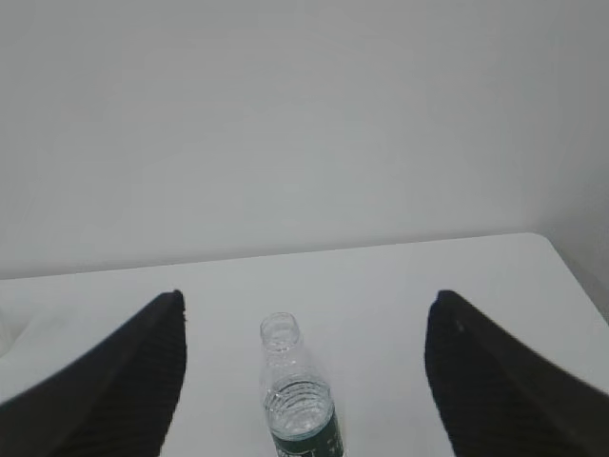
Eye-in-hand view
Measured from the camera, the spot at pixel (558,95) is 0.58 m away.
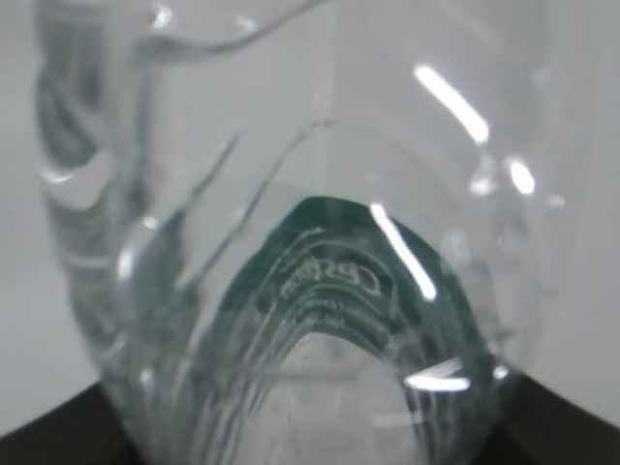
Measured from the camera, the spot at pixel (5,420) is 0.26 m away.
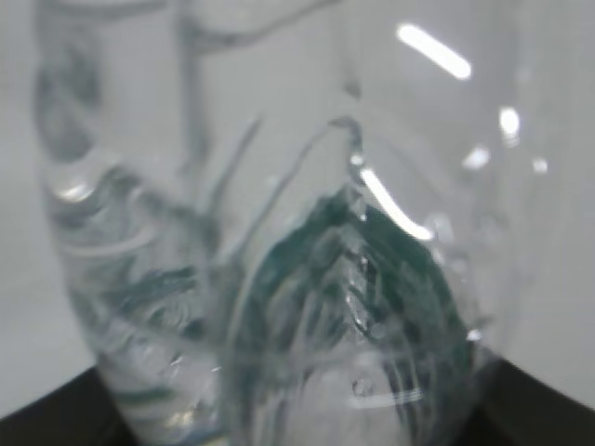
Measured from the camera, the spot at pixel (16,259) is 0.22 m away.
